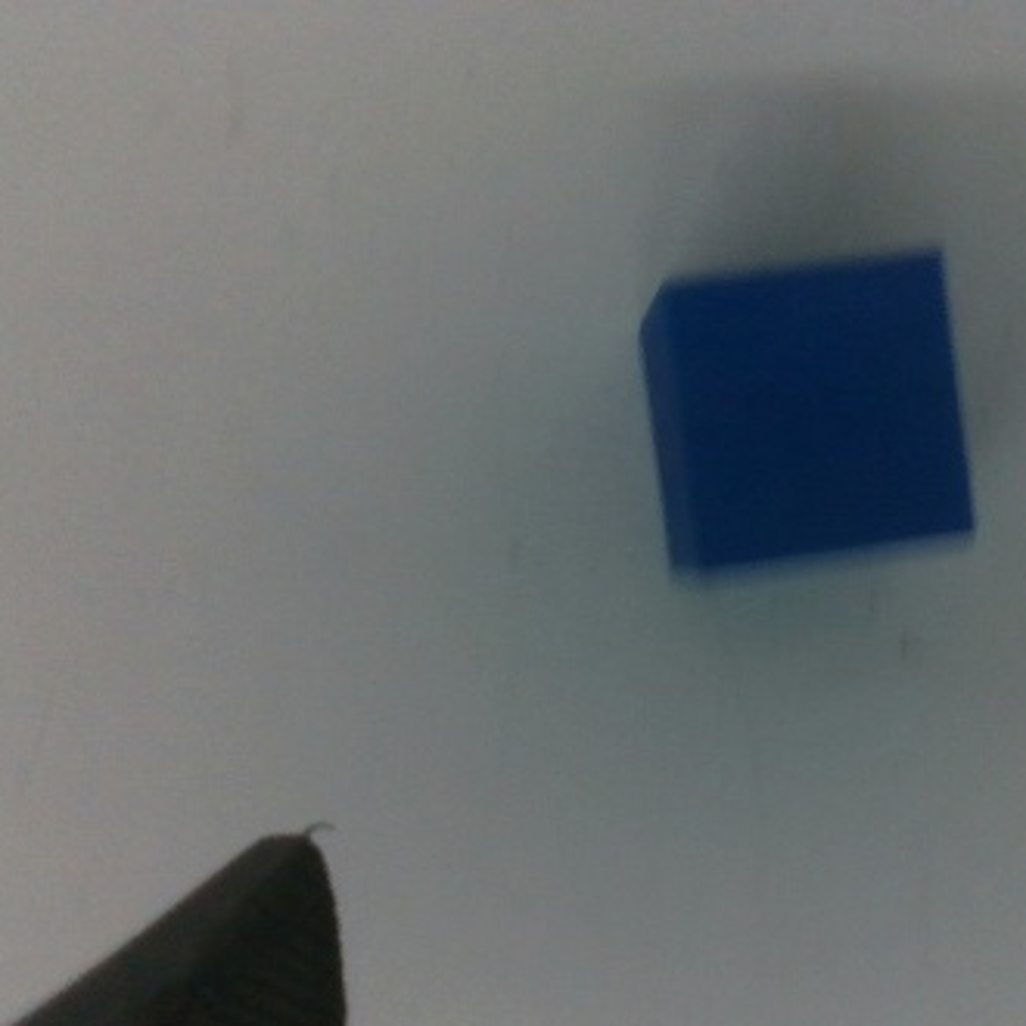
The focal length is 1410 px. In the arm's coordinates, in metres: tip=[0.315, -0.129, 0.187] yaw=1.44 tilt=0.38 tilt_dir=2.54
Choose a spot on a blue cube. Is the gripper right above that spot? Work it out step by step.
Blue cube: pixel (797, 355)
Going straight down, the gripper lands at: (599, 690)
Gap right in the picture ≈ 0.032 m
Gap up in the picture ≈ 0.063 m
Picture right, in the arm's axes = (cos(yaw), sin(yaw)) = (cos(1.44), sin(1.44)) = (0.130, 0.991)
Picture up, in the arm's axes = (-sin(yaw), cos(yaw)) = (-0.991, 0.130)
Move = gap right · picture right + gap up · picture up = 0.032 · (0.130, 0.991) + 0.063 · (-0.991, 0.130) = (-0.058, 0.040) m
Target = tip + move = (0.315, -0.129) + (-0.058, 0.040) = (0.257, -0.089) m
Distance to move = √((-0.058)² + 0.040²) = 0.070 m
Lined up (within 0.02 m)? 0.070 ≥ 0.02, so no
